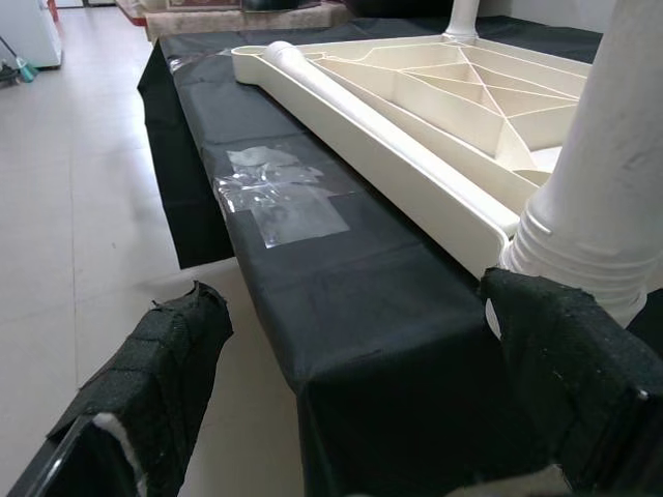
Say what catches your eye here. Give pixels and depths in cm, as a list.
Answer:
- socket (592, 260): 15.3 cm

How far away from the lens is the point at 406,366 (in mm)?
187

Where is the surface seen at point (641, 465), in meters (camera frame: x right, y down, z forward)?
(0.046, 0.033, 0.063)

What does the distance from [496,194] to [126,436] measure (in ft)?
0.81

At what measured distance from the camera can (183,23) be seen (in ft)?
3.42

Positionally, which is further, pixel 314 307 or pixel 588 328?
pixel 314 307

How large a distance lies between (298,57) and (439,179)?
30.2 cm

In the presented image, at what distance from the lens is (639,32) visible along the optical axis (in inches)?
4.76

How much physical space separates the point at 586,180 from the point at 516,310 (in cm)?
8.1

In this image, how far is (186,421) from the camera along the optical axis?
0.08 metres

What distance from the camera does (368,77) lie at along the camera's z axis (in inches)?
18.56

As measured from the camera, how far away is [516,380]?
88mm

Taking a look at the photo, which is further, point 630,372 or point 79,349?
point 79,349

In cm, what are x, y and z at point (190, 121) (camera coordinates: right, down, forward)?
(-15.3, -13.2, 44.4)

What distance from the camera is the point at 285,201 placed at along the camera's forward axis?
29.0cm

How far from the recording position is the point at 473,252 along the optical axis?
0.22 metres

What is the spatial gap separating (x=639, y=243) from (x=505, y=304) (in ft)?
0.28

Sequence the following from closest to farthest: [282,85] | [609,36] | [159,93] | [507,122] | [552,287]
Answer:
[552,287] < [609,36] < [507,122] < [282,85] < [159,93]
